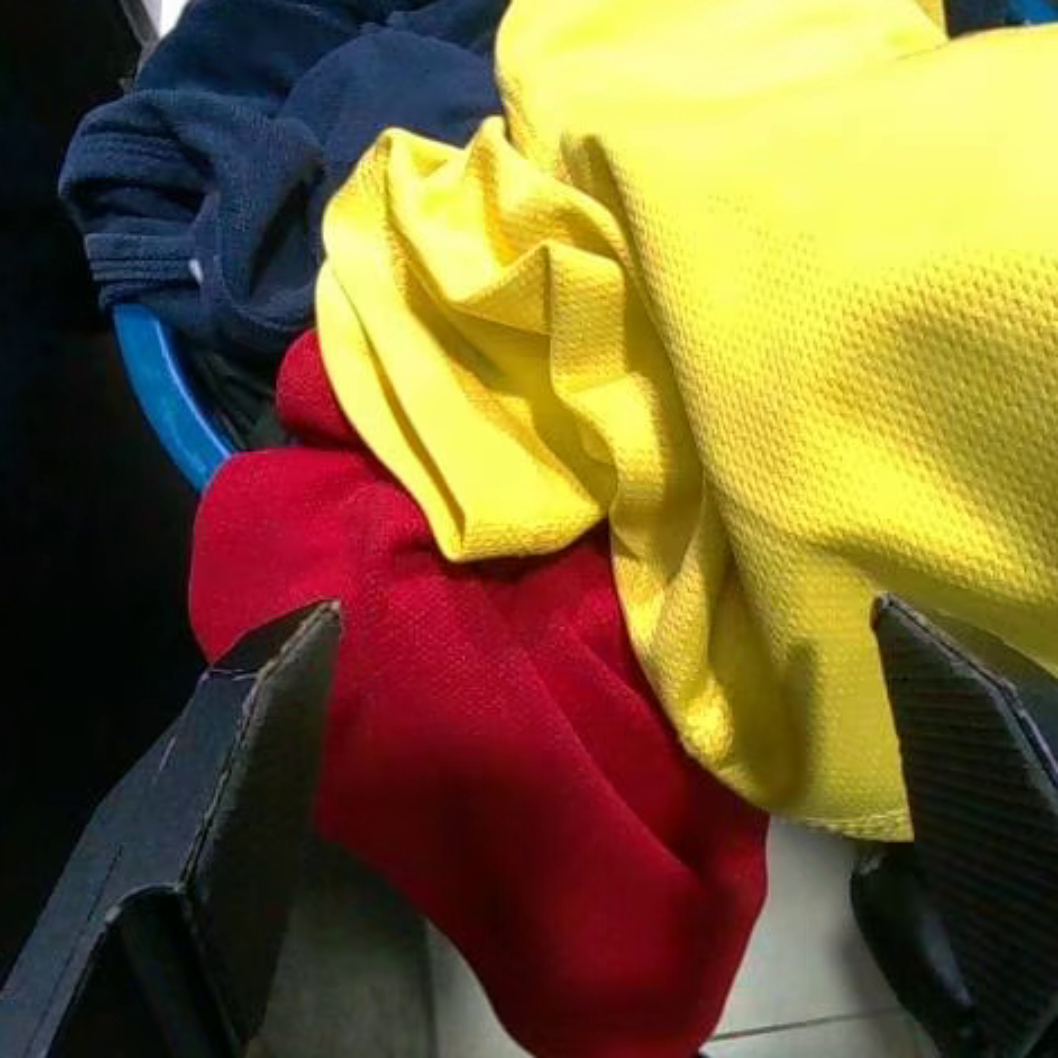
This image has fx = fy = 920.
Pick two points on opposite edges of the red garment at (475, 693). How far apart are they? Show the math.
Real size ≈ 15.6 cm
Opposite edges: (250, 455), (735, 969)
Size in the image = √((735 - 250)² + (969 - 455)²) = 707 px
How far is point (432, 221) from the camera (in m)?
0.193
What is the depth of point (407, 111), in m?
0.257
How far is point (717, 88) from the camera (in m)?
0.195
